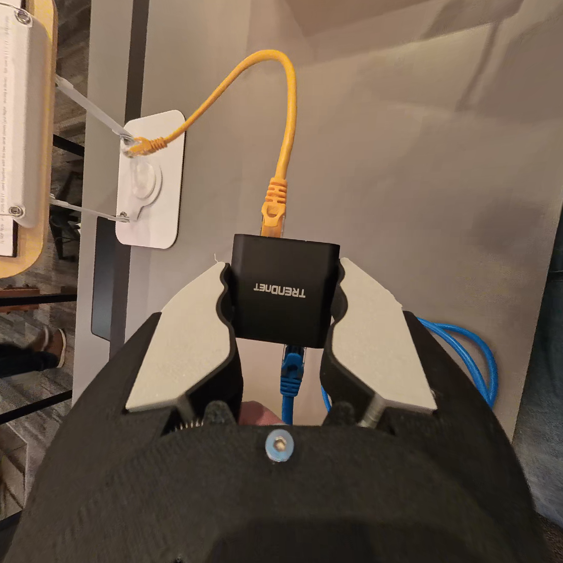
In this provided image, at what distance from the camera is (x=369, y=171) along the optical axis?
0.26 m

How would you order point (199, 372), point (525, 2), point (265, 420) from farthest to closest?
point (525, 2), point (265, 420), point (199, 372)

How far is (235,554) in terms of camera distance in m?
0.04

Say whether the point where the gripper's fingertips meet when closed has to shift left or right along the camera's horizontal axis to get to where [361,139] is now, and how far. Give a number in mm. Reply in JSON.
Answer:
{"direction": "right", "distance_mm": 90}

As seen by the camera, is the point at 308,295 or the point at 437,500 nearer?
the point at 437,500

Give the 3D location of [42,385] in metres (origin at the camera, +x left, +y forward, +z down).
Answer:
(2.132, 2.108, 0.925)

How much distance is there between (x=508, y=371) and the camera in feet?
0.71

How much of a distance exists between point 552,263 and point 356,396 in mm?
294

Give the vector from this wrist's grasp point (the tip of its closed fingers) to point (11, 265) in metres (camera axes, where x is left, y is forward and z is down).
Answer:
(0.306, 0.124, -0.007)

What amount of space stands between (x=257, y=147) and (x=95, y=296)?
1.517ft

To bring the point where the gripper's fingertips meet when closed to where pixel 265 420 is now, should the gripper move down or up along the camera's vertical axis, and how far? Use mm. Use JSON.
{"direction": "down", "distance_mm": 68}

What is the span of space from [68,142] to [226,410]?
225.8 centimetres

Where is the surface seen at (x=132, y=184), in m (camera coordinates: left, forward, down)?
(0.269, 0.426, -0.175)

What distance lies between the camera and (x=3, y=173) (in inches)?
9.83

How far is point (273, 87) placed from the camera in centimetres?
31.3

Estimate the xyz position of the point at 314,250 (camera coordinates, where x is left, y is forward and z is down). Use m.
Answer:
(-0.016, 0.111, -0.014)

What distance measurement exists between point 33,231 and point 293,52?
380 millimetres

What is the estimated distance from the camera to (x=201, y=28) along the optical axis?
0.36 meters

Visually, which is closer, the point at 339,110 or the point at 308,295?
the point at 308,295

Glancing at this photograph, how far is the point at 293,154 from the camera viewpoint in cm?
30.3

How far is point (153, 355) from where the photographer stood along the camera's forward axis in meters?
0.07

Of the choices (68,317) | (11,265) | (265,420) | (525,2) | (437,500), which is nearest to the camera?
(437,500)

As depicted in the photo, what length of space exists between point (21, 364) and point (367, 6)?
8.884ft

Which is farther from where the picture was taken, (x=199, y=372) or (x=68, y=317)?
(x=68, y=317)

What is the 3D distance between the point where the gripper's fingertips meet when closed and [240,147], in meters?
0.27

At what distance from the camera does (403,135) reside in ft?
0.81

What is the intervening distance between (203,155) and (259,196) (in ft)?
0.42
